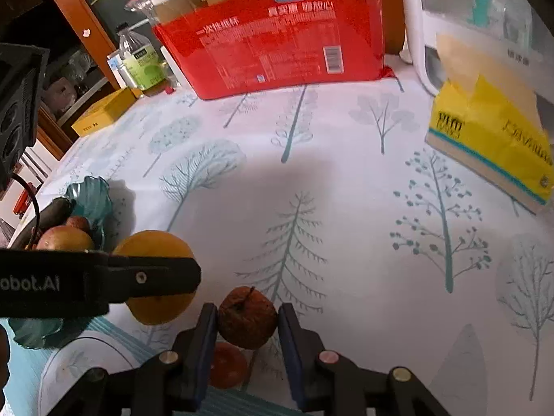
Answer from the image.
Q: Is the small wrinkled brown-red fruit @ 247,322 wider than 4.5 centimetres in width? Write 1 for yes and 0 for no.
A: 0
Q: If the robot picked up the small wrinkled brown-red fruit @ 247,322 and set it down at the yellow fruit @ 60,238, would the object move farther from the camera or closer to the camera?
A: Farther
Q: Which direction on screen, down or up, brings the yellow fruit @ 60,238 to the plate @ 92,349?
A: Down
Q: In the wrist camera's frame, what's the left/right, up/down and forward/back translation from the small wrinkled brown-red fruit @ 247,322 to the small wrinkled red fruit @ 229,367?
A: Left 0.9 centimetres, then down 3.0 centimetres, then forward 1.2 centimetres
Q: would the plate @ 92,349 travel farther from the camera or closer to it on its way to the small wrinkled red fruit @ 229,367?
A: Closer
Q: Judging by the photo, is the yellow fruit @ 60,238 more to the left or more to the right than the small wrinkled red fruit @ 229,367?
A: Left
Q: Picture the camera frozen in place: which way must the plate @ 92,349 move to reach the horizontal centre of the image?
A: Right
